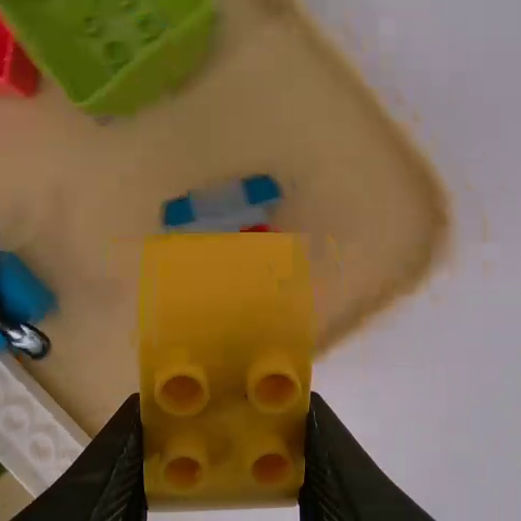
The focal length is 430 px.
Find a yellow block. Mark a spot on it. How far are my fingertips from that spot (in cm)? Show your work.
Where the fingertips would meet: at (216, 418), depth ≈ 9.5 cm
Yellow block: at (228, 330), depth ≈ 7.8 cm
Forward = object depth - fingertip depth = 7.8 - 9.5 = -1.7 cm
Right of the fingertips ≈ 0.2 cm
Down from the fingertips ≈ -2.2 cm
Straight-line distance = √(forward² + right² + down²) = √((-1.7)² + 0.2² + (-2.2)²) = 2.8 cm
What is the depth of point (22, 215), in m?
0.19
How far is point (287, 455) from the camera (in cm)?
7.9
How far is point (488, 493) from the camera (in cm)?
17.3
